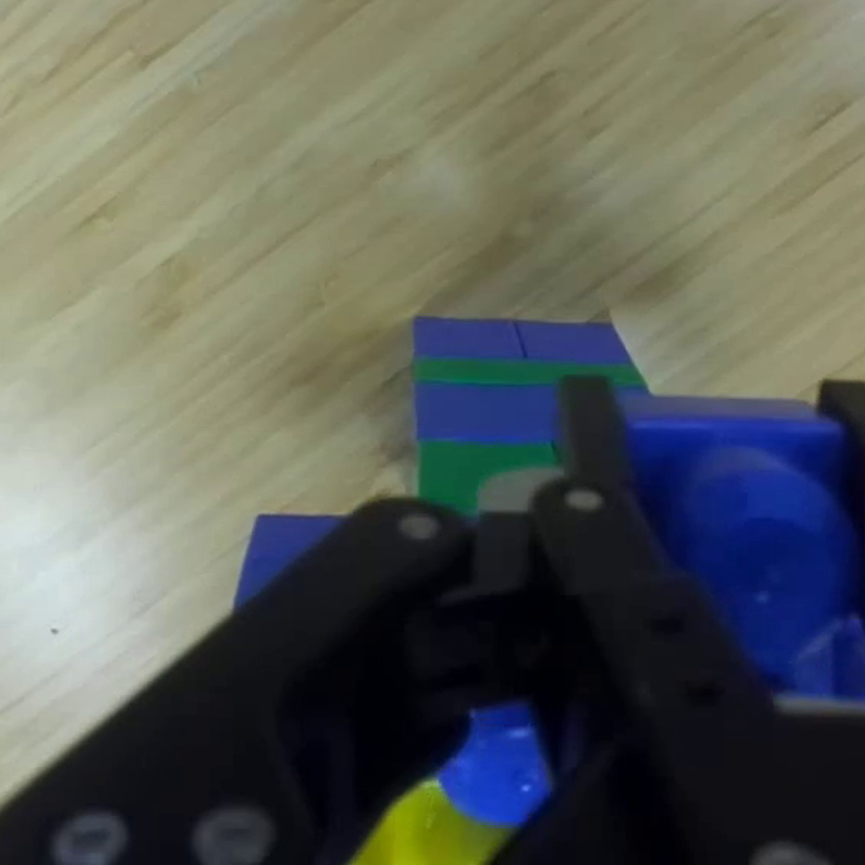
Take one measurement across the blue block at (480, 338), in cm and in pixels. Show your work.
True size ≈ 3.1 cm
Endpoints: (413, 337), (518, 339)
Size in the image = sqrt((518 - 413)^2 + (339 - 337)^2) = 105 px
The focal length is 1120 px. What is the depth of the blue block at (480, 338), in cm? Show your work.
Depth = focal length * true size / size in the image = 1120 * 3.1 / 105 = 33.1 cm
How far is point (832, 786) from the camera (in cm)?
7.8
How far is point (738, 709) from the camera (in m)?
0.09
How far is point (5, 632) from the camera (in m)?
0.37
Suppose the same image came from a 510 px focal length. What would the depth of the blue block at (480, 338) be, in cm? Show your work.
Depth = focal length * true size / size in the image = 510 * 3.1 / 105 = 15.1 cm
